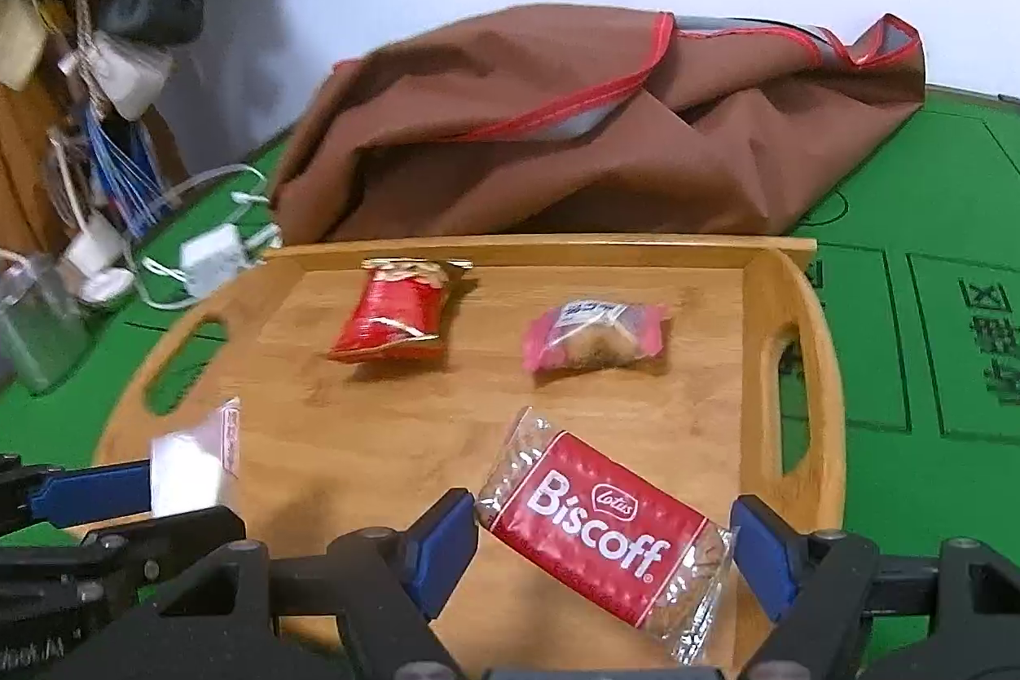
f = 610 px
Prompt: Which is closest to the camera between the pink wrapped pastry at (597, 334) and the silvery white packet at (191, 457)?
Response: The silvery white packet.

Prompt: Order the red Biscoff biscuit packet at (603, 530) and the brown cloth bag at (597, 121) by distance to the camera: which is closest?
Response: The red Biscoff biscuit packet.

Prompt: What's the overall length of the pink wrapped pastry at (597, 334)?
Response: 2.6 inches.

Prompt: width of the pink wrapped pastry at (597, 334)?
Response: 1.3 inches.

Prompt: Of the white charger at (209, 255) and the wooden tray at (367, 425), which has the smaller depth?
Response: The wooden tray.

